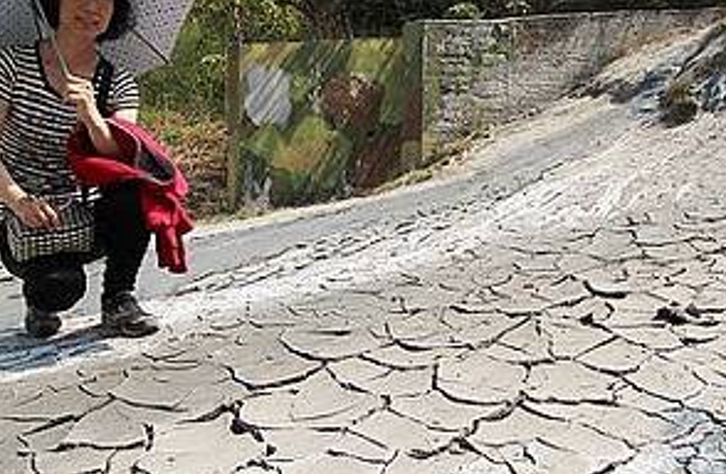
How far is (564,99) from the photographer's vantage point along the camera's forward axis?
25.0ft

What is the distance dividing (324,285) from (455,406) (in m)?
1.25

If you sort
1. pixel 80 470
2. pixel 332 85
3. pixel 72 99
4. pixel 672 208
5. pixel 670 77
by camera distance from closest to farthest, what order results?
1. pixel 80 470
2. pixel 72 99
3. pixel 672 208
4. pixel 670 77
5. pixel 332 85

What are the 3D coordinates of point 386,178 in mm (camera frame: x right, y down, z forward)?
(198, -484, 7890)

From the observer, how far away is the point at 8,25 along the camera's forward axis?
2.62 metres

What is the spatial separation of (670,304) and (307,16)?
7.58 m

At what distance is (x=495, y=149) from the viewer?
22.8 ft

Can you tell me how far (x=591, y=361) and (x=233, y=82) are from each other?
6495 mm

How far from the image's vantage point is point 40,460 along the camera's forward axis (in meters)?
1.99

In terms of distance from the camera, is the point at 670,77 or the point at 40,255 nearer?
the point at 40,255

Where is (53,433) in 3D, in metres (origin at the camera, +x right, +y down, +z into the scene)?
(-0.69, 0.44, 2.11)

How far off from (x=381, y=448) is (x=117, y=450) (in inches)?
22.1

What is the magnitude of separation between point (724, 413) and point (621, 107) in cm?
488

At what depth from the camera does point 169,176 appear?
8.33 ft

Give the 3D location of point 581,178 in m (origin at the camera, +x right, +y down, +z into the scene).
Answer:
(1.14, -0.30, 4.91)

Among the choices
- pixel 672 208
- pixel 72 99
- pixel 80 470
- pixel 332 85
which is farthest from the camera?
pixel 332 85

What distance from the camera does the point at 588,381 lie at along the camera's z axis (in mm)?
2283

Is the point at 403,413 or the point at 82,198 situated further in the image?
the point at 82,198

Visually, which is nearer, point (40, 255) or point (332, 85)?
point (40, 255)

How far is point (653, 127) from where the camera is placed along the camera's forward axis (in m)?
5.80

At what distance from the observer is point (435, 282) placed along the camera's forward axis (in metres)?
3.23

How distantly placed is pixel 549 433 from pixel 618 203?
2471 mm

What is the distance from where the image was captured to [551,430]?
6.69 ft
